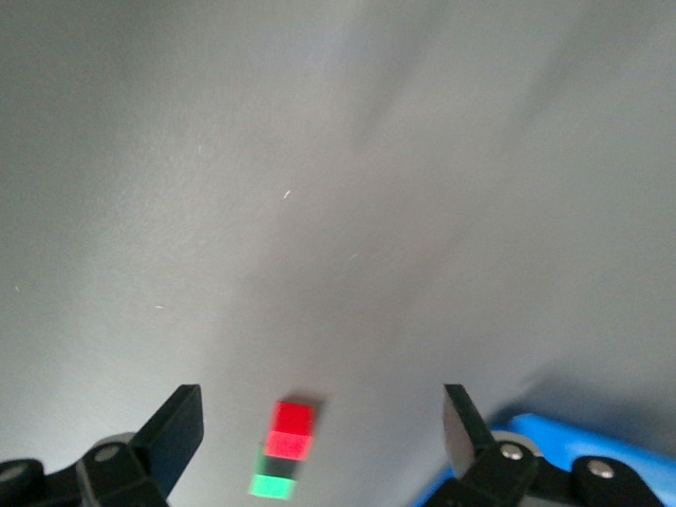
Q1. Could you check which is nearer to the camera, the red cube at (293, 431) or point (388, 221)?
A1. point (388, 221)

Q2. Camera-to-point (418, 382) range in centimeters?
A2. 38.1

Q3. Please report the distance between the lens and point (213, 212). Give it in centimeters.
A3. 28.6

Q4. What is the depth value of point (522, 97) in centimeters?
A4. 25.5

